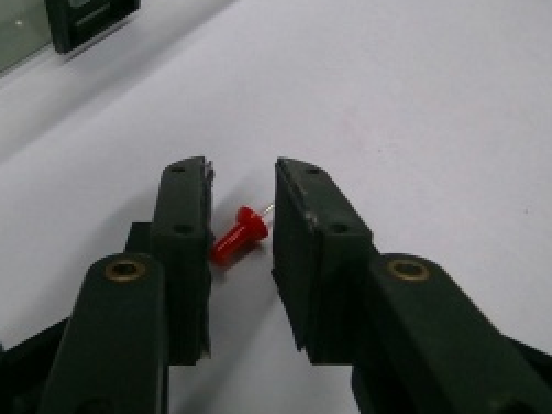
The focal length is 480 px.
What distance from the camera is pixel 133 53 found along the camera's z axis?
127 millimetres

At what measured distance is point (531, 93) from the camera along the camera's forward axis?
0.525 feet

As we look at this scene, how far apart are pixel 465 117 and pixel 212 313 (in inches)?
3.77

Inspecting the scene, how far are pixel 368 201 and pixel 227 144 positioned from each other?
0.039 metres

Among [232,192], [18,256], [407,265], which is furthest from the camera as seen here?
[232,192]

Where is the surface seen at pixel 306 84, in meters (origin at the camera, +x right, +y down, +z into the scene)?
(0.008, -0.035, 0.138)

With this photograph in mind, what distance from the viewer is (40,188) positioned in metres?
0.105

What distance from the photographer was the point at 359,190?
0.128 metres

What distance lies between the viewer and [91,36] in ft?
0.392

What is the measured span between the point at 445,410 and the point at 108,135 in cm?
9.5

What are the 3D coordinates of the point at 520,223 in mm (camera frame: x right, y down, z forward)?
(64, 4, 137)

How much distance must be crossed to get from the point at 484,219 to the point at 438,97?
0.128 ft

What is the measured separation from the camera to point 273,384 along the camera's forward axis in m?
0.101

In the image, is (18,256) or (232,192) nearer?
(18,256)

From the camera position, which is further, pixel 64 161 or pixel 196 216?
pixel 64 161

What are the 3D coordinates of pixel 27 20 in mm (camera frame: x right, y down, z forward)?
(-60, -45, 107)

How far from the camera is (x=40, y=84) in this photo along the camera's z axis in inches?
4.56

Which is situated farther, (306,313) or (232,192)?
(232,192)

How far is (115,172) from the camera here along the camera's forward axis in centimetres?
11.1

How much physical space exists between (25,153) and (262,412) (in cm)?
8.0

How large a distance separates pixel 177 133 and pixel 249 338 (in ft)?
0.176

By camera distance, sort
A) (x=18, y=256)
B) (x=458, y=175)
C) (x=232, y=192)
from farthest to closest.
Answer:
(x=458, y=175)
(x=232, y=192)
(x=18, y=256)

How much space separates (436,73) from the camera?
0.503 feet
